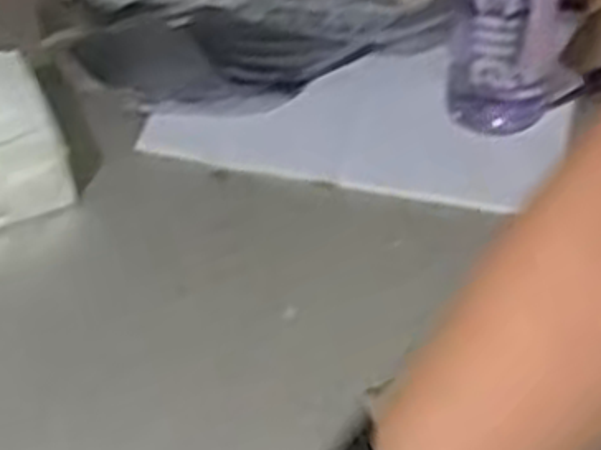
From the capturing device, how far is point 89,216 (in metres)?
0.865

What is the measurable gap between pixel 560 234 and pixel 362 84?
0.555 meters

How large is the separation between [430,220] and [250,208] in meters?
0.118

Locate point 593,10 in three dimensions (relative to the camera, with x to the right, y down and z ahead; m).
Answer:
(0.216, -0.159, 0.941)

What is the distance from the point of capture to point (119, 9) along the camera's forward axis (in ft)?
2.700

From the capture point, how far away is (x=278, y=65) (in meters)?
0.881

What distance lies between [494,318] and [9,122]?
0.495 m

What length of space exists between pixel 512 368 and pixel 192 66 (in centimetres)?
50.8

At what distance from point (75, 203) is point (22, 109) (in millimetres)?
76

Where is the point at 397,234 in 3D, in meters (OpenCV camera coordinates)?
(0.061, 0.006, 0.799)

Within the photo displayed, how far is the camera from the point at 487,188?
1.006 meters

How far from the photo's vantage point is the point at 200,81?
2.876 ft

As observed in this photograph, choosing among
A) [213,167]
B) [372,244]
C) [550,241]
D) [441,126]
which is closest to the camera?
[550,241]

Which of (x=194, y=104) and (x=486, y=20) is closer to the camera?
(x=486, y=20)

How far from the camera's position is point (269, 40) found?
85.6 centimetres

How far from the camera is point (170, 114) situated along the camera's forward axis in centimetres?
88.9

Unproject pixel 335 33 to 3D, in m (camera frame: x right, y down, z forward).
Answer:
(0.024, -0.133, 0.861)

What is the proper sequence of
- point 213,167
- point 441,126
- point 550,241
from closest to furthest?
point 550,241, point 213,167, point 441,126

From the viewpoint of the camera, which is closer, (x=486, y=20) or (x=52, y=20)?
(x=486, y=20)

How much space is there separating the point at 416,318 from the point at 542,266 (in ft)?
1.182

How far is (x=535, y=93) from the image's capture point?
34.77 inches

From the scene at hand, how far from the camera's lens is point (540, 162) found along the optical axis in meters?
1.027
